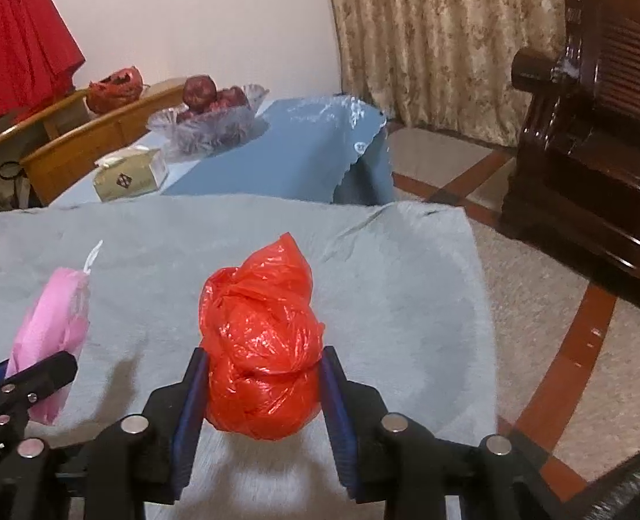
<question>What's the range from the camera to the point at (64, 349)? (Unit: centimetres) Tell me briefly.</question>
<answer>Somewhere near 14.4 centimeters.</answer>
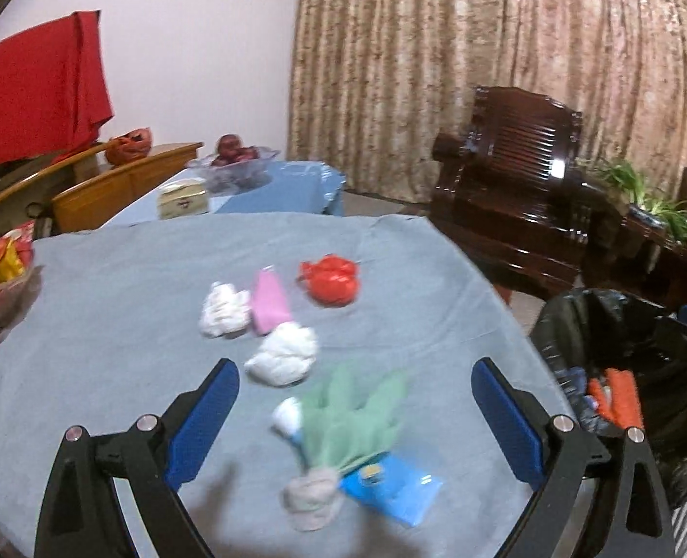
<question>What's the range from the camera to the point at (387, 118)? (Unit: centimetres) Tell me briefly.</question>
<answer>Somewhere near 199.0 centimeters.</answer>
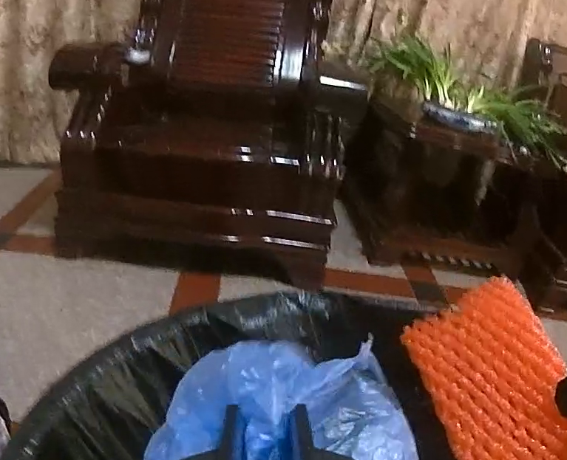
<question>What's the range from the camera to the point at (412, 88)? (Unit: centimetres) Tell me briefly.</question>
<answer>Somewhere near 152.2 centimeters.</answer>
